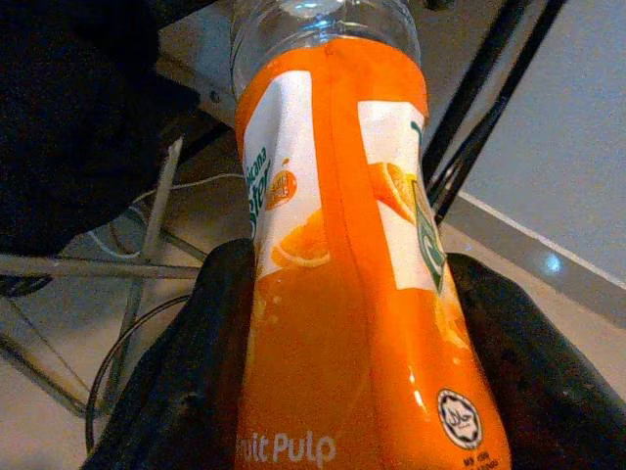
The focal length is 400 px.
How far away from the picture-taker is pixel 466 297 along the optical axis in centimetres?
7.5

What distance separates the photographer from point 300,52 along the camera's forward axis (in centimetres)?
9.4

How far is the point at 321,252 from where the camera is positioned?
0.239ft

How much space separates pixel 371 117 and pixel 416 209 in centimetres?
2.3

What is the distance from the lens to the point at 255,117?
3.98 inches

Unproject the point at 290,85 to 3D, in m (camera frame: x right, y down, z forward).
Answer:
(-0.005, -0.033, 0.090)

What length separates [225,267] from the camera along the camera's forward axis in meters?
0.08

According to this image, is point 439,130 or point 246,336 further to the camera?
point 439,130

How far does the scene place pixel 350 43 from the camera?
0.09 meters

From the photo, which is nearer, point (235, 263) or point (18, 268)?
point (235, 263)

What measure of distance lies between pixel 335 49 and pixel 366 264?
54 mm

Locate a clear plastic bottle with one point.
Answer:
[341,244]

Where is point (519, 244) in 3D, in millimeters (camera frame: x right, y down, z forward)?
(428, 29, 818)

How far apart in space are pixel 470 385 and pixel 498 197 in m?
0.82

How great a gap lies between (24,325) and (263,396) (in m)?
0.82

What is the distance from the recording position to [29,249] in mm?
321

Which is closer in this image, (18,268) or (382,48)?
(382,48)

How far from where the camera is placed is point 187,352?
6.3 centimetres
